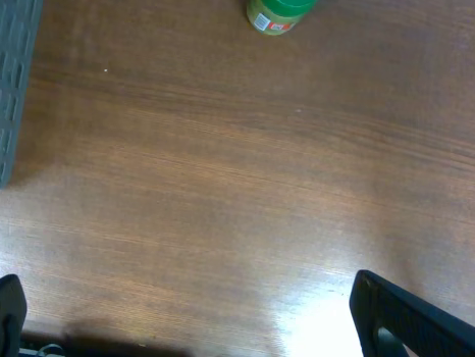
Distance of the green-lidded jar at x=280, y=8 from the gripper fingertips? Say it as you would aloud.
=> Thirty-four centimetres.
